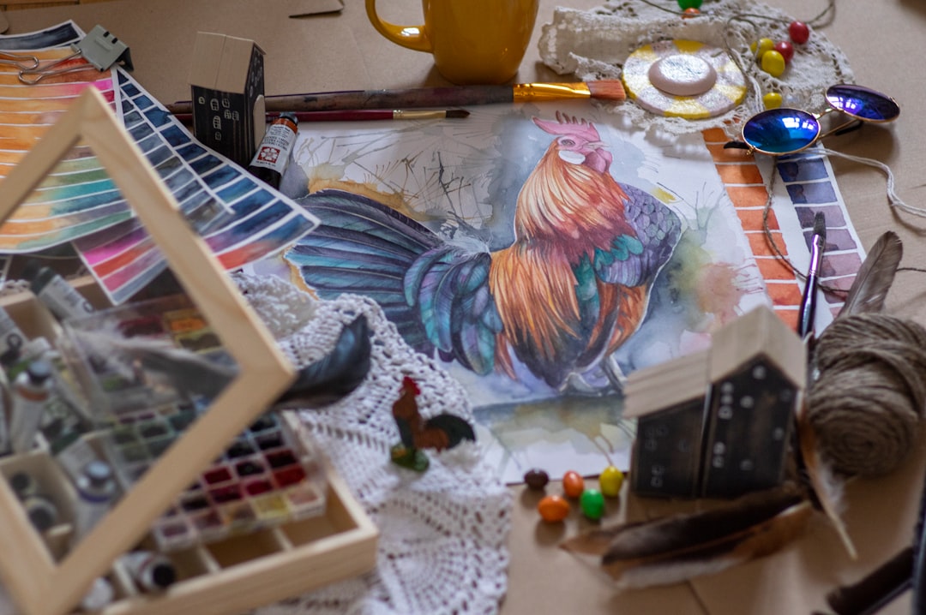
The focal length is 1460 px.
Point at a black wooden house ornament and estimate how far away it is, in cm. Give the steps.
Position in the image: (718, 412)
Opposite edges: (639, 493), (795, 334)
Span in the image = sqrt((795 - 639)**2 + (493 - 334)**2) = 223 px
Physical span ~ 10.8 cm
Distance = focal length * physical span / span in the image = 1460 * 10.8 / 223 = 70.7 cm
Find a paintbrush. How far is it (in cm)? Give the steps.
Position in the image: (438, 98)
Opposite edges: (168, 105), (623, 87)
Span in the image = sqrt((623 - 168)**2 + (105 - 87)**2) = 455 px
Physical span ~ 30.5 cm
Distance = focal length * physical span / span in the image = 1460 * 30.5 / 455 = 97.9 cm
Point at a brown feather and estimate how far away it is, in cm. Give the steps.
Position in the image: (696, 540)
Opposite edges: (565, 548), (809, 513)
Span in the image = sqrt((809 - 565)**2 + (548 - 513)**2) = 246 px
Physical span ~ 12.1 cm
Distance = focal length * physical span / span in the image = 1460 * 12.1 / 246 = 71.8 cm
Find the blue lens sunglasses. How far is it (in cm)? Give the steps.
Position in the image: (808, 124)
Opposite edges: (724, 146), (892, 100)
Span in the image = sqrt((892 - 724)**2 + (146 - 100)**2) = 174 px
Physical span ~ 11.4 cm
Distance = focal length * physical span / span in the image = 1460 * 11.4 / 174 = 95.7 cm
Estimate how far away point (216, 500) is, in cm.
69.3
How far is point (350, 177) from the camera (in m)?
0.922
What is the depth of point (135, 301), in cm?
72.8
